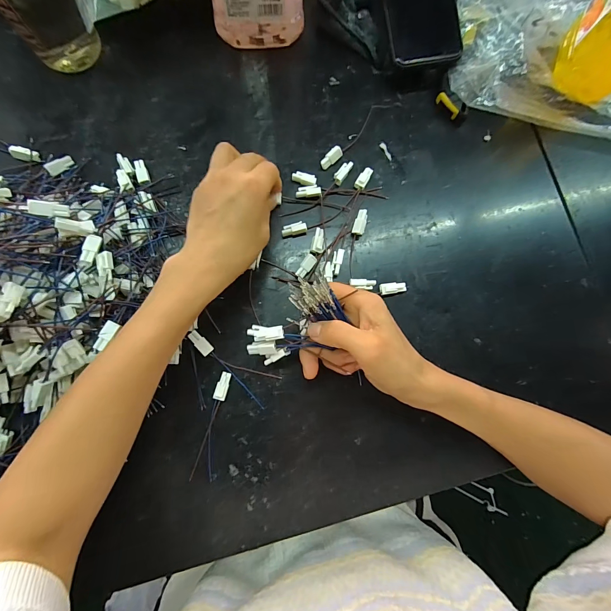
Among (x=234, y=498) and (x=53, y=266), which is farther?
(x=234, y=498)

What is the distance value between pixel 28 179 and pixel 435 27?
17.35 inches

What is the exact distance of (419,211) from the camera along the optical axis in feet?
1.088

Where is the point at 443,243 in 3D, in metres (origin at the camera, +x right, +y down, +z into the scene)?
(0.143, -0.064, 0.325)

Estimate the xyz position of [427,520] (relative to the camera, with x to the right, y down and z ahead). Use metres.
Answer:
(0.206, 0.362, 0.529)

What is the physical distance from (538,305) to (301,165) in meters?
0.284

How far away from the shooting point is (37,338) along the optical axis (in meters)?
0.241

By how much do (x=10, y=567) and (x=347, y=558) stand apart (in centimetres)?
22.4

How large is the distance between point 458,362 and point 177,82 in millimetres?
423

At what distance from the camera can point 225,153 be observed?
10.82 inches

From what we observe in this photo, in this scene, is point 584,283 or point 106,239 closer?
point 106,239

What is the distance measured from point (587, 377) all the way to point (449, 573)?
0.742 ft

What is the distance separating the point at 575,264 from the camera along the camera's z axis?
13.00 inches

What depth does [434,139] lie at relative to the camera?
1.138 feet

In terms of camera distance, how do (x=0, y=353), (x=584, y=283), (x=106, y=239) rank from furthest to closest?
(x=584, y=283) → (x=106, y=239) → (x=0, y=353)

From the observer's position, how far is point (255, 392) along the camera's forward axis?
29.2 centimetres

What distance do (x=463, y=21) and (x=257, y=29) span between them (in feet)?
0.743

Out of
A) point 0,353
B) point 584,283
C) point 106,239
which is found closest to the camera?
point 0,353

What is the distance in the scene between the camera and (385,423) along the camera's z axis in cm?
29.5

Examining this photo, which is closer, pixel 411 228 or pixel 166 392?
pixel 166 392

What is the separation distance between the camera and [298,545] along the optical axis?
0.304 metres

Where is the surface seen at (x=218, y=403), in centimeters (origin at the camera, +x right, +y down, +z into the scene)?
(-8.0, 9.0, 28.9)

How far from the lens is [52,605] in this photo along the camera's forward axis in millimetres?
180
